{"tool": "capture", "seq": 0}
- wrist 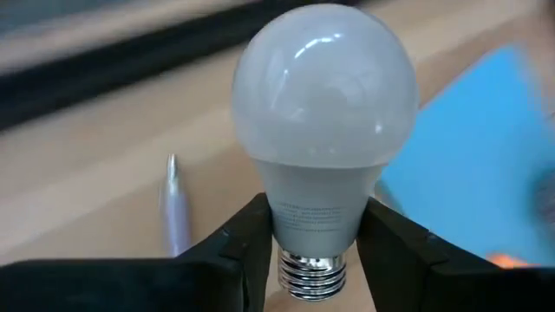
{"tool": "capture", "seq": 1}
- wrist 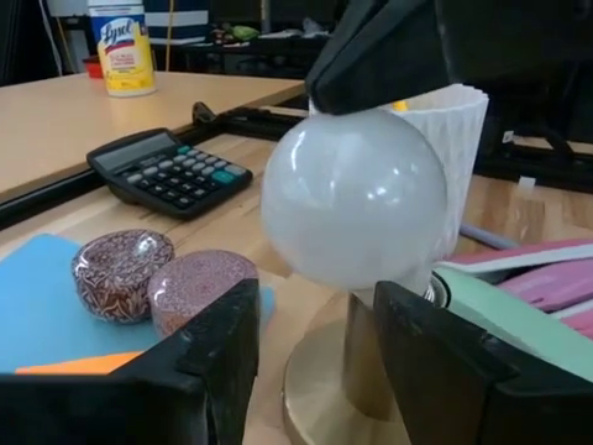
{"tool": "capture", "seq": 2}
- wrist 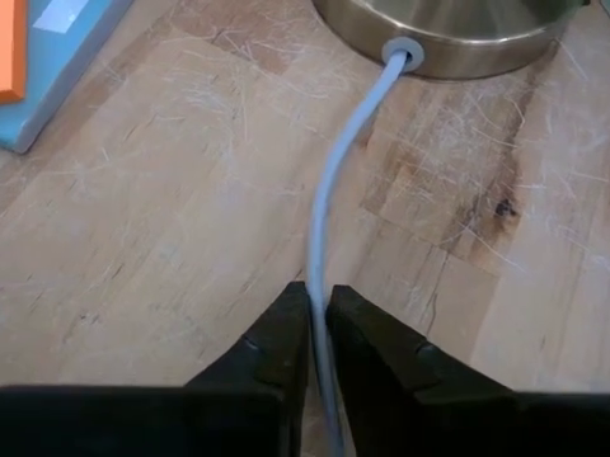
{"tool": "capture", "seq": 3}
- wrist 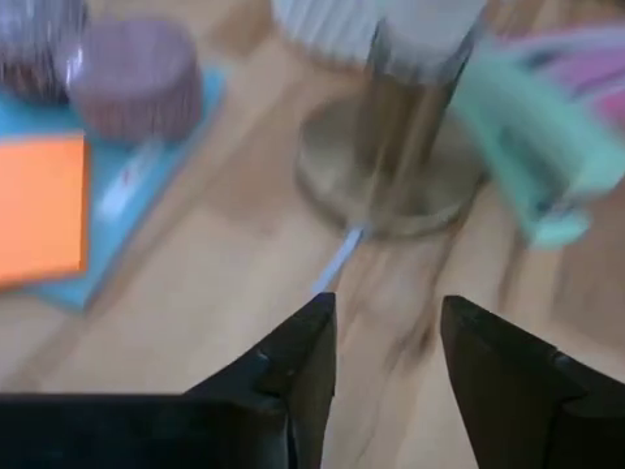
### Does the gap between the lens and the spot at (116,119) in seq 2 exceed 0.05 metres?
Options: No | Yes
Yes

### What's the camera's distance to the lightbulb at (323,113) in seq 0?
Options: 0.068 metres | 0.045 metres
0.068 metres

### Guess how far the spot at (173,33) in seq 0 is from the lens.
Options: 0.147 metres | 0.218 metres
0.147 metres

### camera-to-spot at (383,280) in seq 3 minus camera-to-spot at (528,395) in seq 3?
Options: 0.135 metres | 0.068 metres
0.135 metres

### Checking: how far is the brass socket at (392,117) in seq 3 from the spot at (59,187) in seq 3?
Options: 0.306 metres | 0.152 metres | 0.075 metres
0.152 metres

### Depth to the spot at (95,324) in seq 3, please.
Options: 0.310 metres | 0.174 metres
0.174 metres

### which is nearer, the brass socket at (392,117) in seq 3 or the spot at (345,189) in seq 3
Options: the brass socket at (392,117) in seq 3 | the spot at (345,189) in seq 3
the brass socket at (392,117) in seq 3

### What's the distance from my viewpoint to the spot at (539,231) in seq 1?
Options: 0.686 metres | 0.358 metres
0.358 metres

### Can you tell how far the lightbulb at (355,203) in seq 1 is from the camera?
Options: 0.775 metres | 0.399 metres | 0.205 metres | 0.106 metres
0.106 metres

